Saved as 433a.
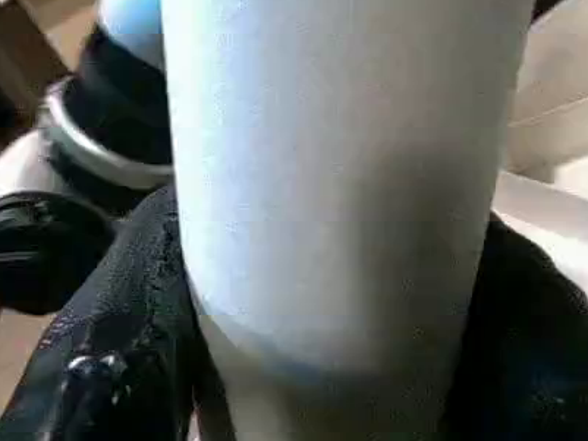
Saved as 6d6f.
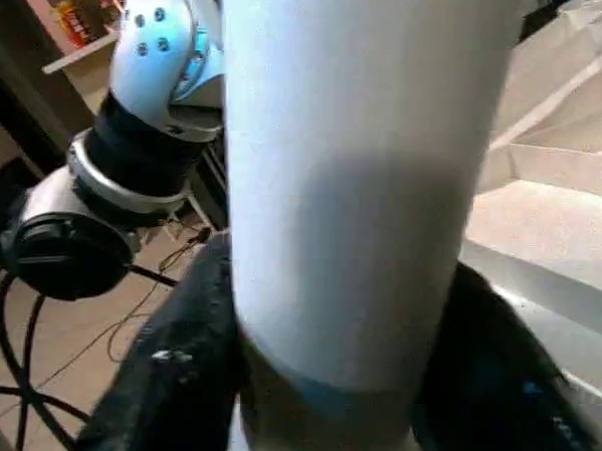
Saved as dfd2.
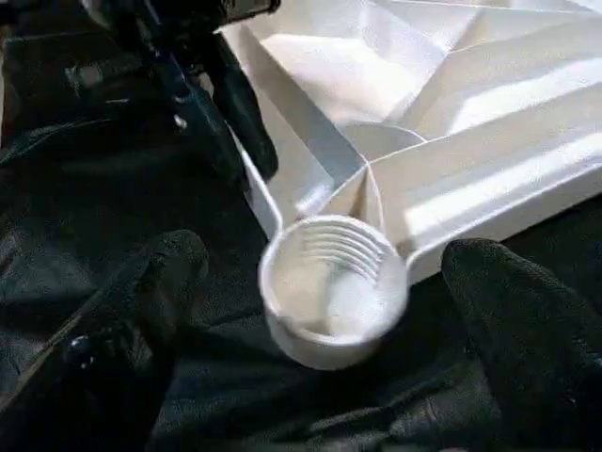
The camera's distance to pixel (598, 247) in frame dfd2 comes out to 18.9 cm.
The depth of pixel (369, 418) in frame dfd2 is 14.0 cm.
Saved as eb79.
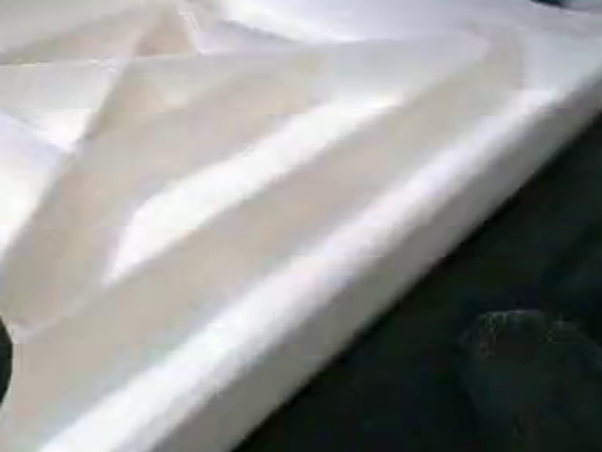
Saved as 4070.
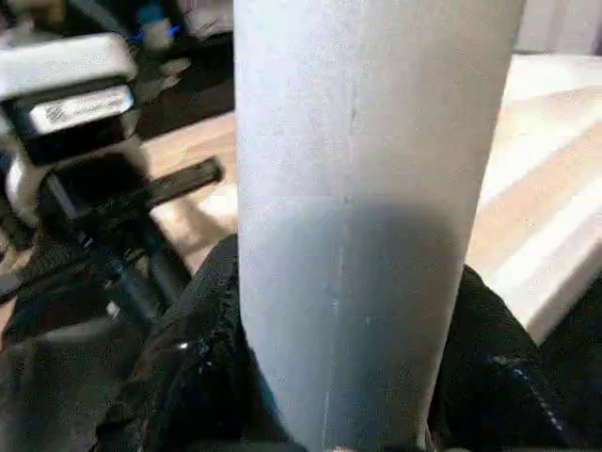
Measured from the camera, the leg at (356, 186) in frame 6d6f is 5.7 cm away.
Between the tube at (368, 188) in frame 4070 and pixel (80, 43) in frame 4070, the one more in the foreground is the tube at (368, 188) in frame 4070.
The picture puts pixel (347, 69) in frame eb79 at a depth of 38.1 cm.
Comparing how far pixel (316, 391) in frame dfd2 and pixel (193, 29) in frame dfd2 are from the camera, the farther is pixel (193, 29) in frame dfd2.
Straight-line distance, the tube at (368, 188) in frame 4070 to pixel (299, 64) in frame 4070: 1.8 cm.
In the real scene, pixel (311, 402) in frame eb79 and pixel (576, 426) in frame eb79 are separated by 15.0 cm, point to point.
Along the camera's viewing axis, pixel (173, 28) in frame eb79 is 44.8 cm out.
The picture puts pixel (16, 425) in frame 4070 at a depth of 15.5 cm.
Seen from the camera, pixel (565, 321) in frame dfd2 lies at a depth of 6.2 cm.
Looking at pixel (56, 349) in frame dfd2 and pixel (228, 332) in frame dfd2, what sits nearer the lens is pixel (56, 349) in frame dfd2.
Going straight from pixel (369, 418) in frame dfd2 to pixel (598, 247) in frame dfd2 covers 15.0 cm.
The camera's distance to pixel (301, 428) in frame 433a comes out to 8.0 cm.
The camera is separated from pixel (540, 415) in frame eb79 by 8.3 cm.
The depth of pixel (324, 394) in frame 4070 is 6.4 cm.
